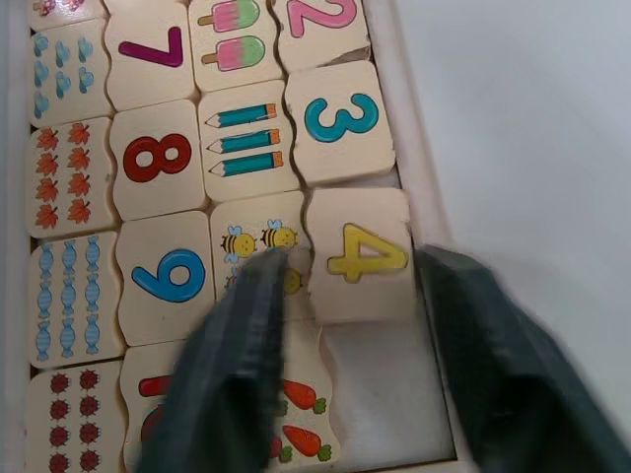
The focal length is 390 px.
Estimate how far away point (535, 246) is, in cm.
10.8
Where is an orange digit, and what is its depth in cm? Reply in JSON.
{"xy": [136, 172], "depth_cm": 11.7}
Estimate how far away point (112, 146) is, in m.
0.119
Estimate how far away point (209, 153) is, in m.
0.116
